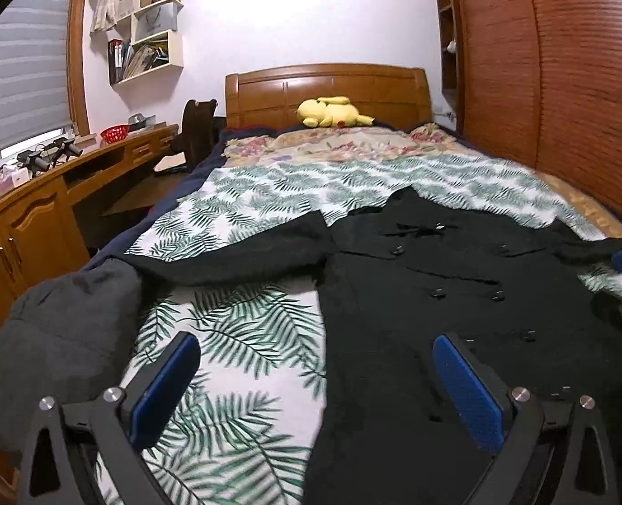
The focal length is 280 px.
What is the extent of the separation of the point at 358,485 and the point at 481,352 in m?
0.19

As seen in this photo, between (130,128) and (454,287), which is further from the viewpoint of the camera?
(130,128)

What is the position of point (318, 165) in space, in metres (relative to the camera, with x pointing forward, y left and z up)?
(1.021, -0.027, 0.329)

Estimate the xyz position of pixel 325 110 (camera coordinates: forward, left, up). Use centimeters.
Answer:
(154.4, -8.6, 87.0)

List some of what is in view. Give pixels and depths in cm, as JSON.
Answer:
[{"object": "sleeve", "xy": [239, 257], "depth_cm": 41.0}]

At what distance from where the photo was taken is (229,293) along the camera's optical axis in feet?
1.24

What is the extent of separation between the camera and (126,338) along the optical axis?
28.2 cm

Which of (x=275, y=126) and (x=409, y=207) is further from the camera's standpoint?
(x=275, y=126)

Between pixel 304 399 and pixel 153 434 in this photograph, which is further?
pixel 304 399

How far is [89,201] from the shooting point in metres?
0.99

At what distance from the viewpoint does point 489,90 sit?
1.11 meters

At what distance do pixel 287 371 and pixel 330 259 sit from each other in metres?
0.18

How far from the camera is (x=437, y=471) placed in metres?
0.14

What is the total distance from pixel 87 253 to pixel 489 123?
211.1 cm

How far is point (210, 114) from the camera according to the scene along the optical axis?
1363 millimetres

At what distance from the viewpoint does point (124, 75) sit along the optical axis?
53.46 inches

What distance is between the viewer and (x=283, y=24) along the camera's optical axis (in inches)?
58.11

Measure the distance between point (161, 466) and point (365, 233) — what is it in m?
0.46
